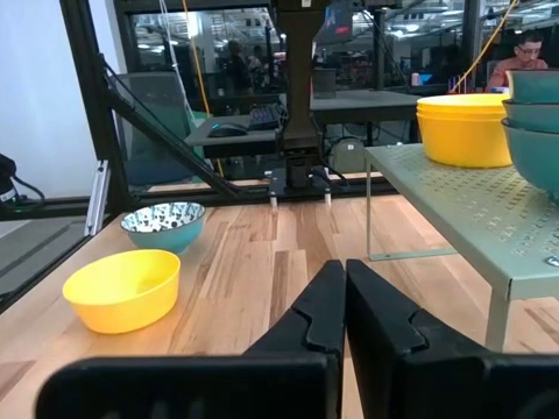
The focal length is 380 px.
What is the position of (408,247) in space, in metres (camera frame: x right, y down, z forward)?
(0.187, 0.055, 0.532)

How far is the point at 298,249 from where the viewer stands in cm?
55.5

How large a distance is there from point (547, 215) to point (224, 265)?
1.301 feet

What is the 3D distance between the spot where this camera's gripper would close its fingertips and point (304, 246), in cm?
46.0

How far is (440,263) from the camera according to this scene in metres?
0.481

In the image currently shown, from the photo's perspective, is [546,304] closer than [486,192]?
No

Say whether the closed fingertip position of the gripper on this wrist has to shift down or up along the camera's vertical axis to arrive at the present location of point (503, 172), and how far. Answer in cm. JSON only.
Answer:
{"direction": "up", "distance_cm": 5.2}

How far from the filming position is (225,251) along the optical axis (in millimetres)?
568

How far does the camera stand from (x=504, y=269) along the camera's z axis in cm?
17.2

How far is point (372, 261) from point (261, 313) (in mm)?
175

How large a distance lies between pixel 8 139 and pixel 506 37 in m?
3.974

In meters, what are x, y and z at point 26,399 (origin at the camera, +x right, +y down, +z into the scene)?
(-0.211, 0.159, 0.331)

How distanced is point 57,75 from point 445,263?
3390mm

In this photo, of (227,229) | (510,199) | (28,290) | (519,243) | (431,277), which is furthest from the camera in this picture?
(227,229)

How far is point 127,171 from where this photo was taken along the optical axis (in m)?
0.785

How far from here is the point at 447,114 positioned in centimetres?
33.8

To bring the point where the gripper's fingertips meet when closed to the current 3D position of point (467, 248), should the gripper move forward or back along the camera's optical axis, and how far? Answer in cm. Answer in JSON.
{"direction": "forward", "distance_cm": 9.7}

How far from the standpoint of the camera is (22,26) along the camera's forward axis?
2.837 m

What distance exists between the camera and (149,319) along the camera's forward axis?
1.333ft

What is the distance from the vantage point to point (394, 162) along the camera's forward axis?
1.255ft

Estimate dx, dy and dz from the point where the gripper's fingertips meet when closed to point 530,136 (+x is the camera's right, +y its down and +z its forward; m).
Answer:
(0.131, -0.062, 0.105)

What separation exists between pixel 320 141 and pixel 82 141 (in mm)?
3033

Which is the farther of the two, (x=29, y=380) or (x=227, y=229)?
(x=227, y=229)

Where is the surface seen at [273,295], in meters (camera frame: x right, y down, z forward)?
(-0.007, 0.101, 0.446)

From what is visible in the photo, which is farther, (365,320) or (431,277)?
(431,277)

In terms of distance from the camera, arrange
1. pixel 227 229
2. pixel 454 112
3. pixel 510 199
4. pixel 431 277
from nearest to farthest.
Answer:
1. pixel 510 199
2. pixel 454 112
3. pixel 431 277
4. pixel 227 229

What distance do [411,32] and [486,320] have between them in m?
3.426
